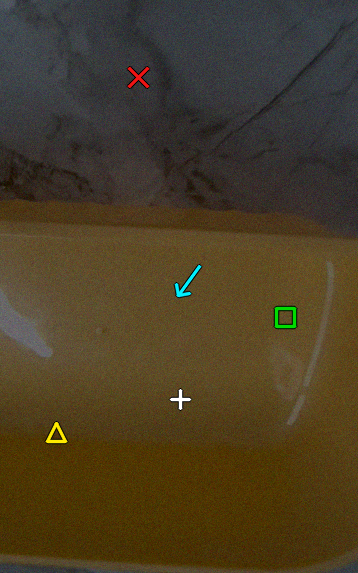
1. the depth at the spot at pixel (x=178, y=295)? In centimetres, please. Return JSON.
{"value_cm": 20.7}
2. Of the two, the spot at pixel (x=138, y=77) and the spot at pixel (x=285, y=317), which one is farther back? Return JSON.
{"value": "spot at pixel (x=285, y=317)"}
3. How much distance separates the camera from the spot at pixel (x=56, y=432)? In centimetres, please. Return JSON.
{"value_cm": 24.2}
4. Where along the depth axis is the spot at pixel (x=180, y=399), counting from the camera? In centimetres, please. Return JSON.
{"value_cm": 23.7}
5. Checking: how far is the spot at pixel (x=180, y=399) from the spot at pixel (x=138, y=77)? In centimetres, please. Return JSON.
{"value_cm": 16.7}
